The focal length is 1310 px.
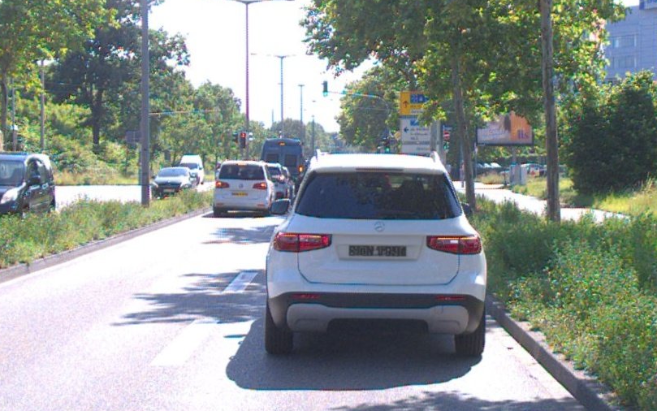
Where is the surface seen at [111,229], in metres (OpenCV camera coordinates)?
(-4.26, 0.44, 26.13)

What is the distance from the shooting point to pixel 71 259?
2133cm

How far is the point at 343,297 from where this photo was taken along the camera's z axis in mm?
10150

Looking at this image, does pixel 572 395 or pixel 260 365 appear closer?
pixel 572 395

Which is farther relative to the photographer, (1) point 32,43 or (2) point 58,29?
(1) point 32,43

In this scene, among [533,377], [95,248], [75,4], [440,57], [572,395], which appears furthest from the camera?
[75,4]

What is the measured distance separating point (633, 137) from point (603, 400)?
4633 cm

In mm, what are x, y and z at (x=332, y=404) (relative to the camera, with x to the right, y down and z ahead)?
(29, 1239, 8591)

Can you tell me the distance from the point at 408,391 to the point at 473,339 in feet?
5.09

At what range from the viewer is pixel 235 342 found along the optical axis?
11.8 meters

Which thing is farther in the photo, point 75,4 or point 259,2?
point 259,2

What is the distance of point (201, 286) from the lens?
678 inches

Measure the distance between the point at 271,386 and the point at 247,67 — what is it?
64.0m

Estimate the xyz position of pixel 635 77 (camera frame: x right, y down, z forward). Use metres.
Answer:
(12.73, -5.06, 53.80)

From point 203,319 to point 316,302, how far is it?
351 centimetres

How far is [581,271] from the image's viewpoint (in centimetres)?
1165

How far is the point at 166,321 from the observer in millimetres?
13278

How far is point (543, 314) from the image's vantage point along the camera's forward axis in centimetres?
1210

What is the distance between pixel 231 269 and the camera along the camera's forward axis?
20.0 metres

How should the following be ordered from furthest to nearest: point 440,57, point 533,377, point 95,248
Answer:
1. point 440,57
2. point 95,248
3. point 533,377

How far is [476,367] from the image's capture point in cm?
1034

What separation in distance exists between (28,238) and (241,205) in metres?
18.5

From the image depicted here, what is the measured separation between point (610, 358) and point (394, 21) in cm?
4763
